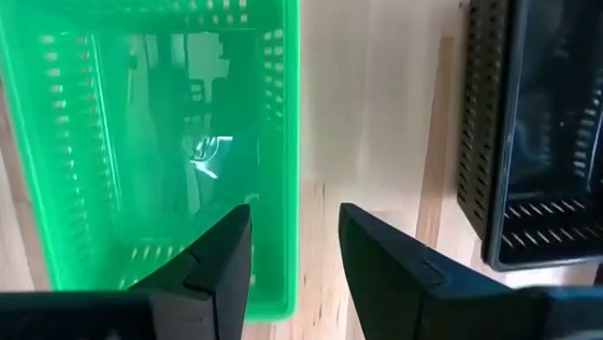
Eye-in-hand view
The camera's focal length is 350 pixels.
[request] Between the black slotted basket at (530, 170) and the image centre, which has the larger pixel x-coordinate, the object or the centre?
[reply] the object
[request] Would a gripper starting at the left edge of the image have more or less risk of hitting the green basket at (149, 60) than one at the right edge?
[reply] more
